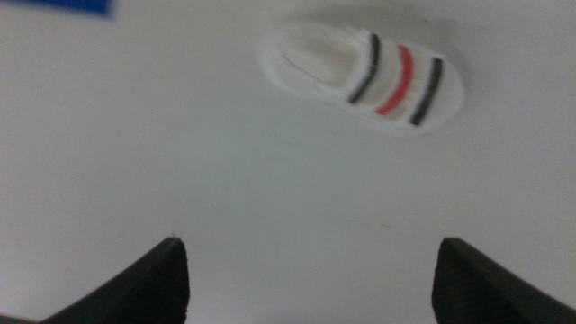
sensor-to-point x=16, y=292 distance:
30.7 centimetres.
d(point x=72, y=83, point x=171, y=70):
6.8 centimetres.
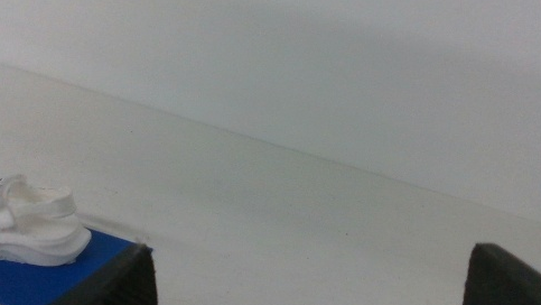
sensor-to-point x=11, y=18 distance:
69.5 centimetres.
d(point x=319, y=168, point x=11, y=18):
46.4 centimetres.
